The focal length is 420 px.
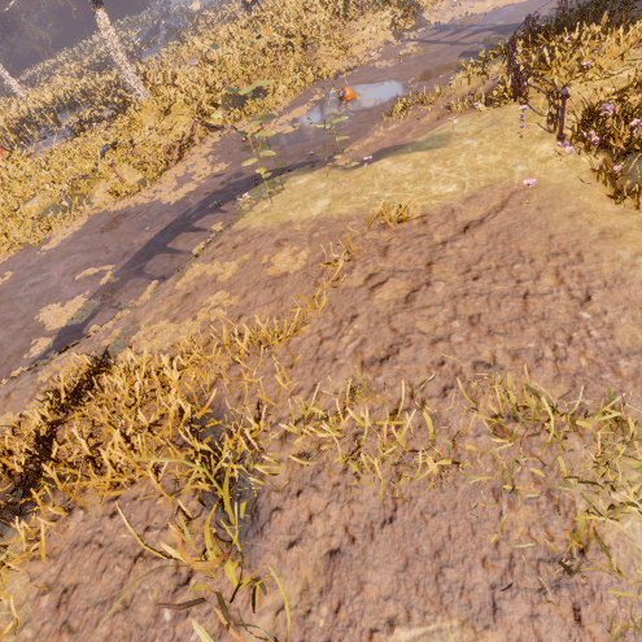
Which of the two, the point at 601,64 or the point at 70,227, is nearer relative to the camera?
the point at 601,64

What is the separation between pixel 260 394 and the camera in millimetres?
4523

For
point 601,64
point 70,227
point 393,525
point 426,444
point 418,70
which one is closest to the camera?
point 393,525

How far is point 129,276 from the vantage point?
933cm

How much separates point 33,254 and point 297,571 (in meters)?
12.8

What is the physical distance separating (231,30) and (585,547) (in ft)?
102

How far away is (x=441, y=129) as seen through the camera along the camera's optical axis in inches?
367

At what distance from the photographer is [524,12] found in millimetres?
16410

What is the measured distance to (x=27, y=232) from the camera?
13569mm

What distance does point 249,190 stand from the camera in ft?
36.3

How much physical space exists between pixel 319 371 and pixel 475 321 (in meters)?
1.92

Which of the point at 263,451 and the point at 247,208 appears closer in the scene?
the point at 263,451

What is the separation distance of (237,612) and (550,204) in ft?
20.6

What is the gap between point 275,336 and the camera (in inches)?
213

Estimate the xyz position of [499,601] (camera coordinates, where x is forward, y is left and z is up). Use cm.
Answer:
(296, -124, -195)

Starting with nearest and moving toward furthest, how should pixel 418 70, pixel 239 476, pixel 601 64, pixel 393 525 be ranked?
pixel 393 525
pixel 239 476
pixel 601 64
pixel 418 70

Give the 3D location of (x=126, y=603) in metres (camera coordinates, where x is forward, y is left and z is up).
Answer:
(3.63, 1.71, -2.47)

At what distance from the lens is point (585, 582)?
292 cm

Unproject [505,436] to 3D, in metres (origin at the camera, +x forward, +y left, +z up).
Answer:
(3.79, -1.65, -1.03)

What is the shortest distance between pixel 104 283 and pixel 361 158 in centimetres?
675

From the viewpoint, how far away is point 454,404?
417cm

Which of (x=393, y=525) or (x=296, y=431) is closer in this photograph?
(x=393, y=525)

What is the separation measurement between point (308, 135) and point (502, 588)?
12755mm
